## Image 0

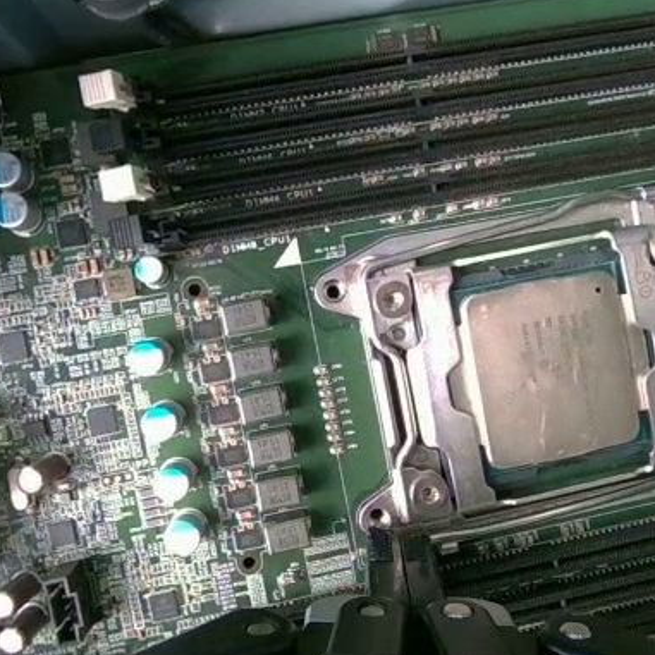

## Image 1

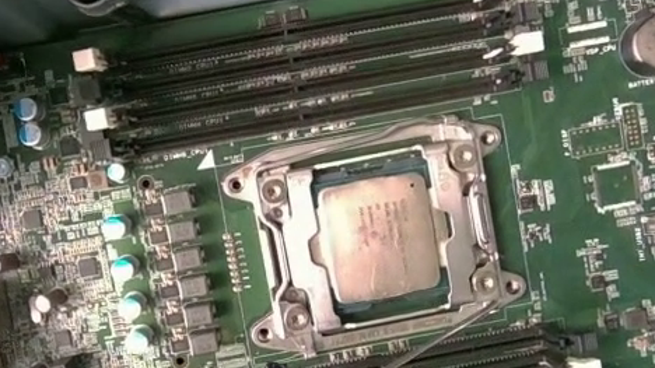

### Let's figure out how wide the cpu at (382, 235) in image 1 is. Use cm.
around 4.2 centimetres

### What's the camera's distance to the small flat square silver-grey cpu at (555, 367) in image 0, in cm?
around 16.3 centimetres

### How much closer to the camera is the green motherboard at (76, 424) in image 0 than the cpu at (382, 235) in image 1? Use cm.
3.8 centimetres

